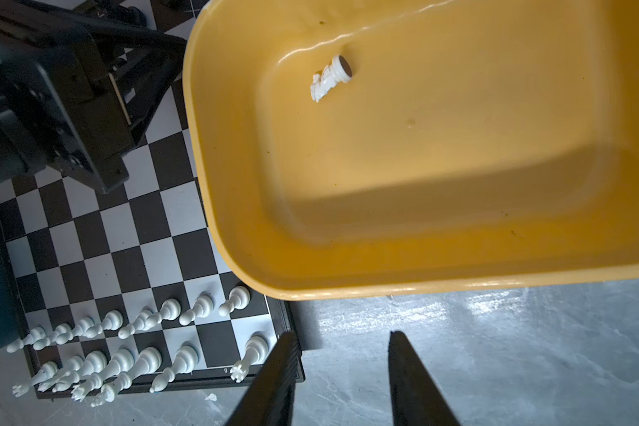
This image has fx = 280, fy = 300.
- What's the left-right, up-down, front-back correction to get the jaws on the yellow tray at 530,142 (m)? Reply in plain English.
- Approximately 0.118 meters to the right, 0.033 meters up and 0.102 meters forward.
- Along the gripper's pointing direction, would the black square at 193,246 lie beyond a 0.23 meters advance?
- nope
- How far across, left or right, is the black square at 193,246 from the jaws (m)? Tell me briefly.
- 0.116 meters to the left or so.
